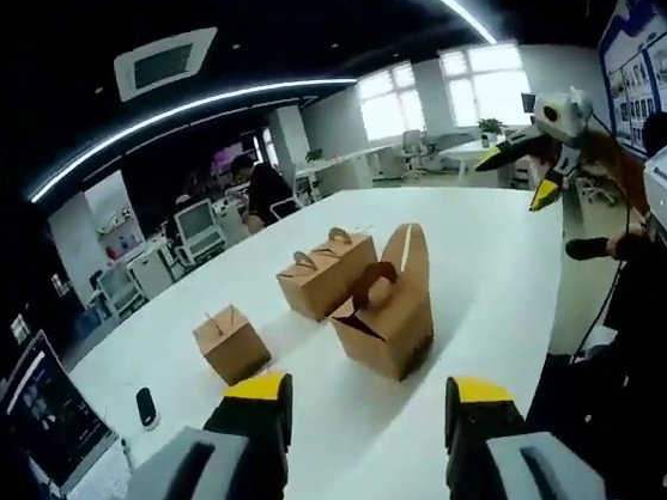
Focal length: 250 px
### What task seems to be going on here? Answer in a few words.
Handling cardboard boxes with grippers

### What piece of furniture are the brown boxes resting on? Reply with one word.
Table

### How far from the camera would you say the white table at (486, 256) is?
I'd say 46.1 centimeters.

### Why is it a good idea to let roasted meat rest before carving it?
Resting lets the juices settle back into the meat, so less runs out when it is cut.

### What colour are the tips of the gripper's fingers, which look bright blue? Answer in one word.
Yellow

